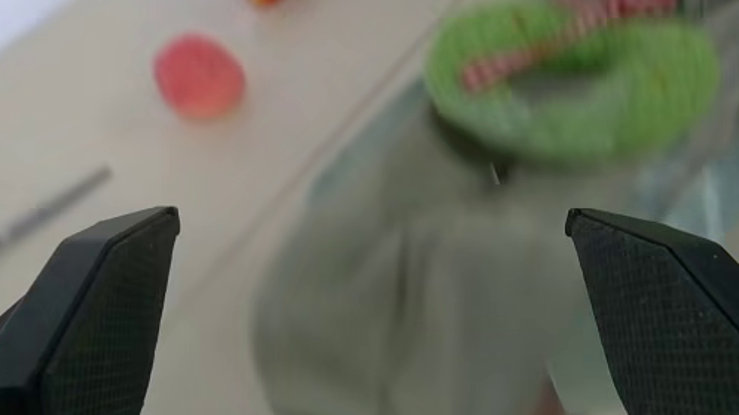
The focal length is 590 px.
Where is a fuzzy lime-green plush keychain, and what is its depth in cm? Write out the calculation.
Position in the image: (626, 84)
Endpoints: (428, 65), (709, 103)
Size in pixels = sqrt((709 - 428)^2 + (103 - 65)^2) = 284 px
Physical size: about 8.5 cm
Depth = focal length * physical size / size in pixels = 590 * 8.5 / 284 = 17.7 cm
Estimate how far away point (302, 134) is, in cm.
41.3
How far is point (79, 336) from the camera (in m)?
0.065
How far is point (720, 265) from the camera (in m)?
0.074
